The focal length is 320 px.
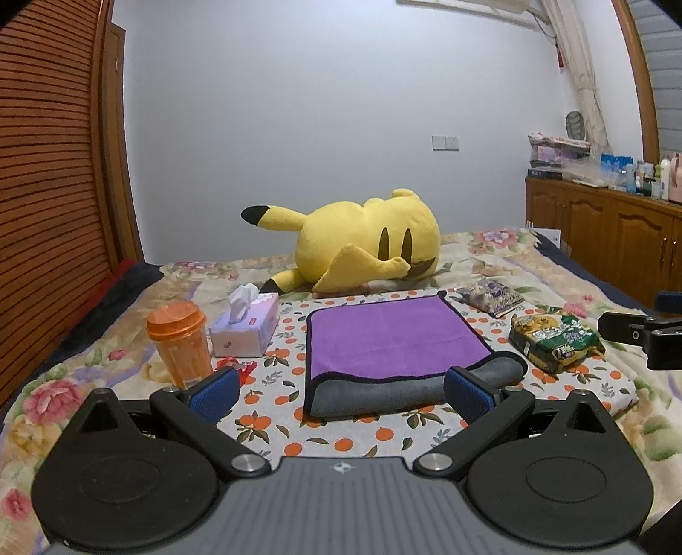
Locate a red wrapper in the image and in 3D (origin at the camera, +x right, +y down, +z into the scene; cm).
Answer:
[246, 370], at (-15.1, 11.6, 46.5)

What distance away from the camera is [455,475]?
5.7 cm

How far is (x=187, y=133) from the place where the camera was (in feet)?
5.090

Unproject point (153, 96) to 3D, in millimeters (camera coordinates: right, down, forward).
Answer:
(-1187, -1234, 1421)

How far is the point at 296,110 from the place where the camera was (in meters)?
1.571

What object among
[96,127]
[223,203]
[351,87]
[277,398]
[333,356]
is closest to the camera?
[277,398]

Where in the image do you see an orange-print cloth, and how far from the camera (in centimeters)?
(341, 431), 34.5 centimeters

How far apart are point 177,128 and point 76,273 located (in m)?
1.335

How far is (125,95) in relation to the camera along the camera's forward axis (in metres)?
1.379

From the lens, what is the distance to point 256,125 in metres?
1.584

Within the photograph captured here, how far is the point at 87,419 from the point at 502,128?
2218mm

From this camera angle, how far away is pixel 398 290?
0.815m

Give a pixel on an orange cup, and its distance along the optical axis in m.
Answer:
[179, 342], 0.345 m

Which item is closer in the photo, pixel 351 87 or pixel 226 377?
pixel 226 377

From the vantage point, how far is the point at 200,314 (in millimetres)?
379

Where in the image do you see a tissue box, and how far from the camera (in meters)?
[245, 327], 0.495 meters

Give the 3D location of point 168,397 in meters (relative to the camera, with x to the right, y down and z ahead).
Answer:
(-0.056, 0.032, 0.086)

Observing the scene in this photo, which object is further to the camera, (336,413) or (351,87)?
(351,87)

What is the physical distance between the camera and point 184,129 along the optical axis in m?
1.538

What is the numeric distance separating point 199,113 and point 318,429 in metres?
1.883

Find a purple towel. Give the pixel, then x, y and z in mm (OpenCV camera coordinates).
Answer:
(392,335), at (84, 70, 541)

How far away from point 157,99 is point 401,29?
5.115 feet

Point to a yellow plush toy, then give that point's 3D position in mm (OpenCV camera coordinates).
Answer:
(367,246), at (57, -120, 777)
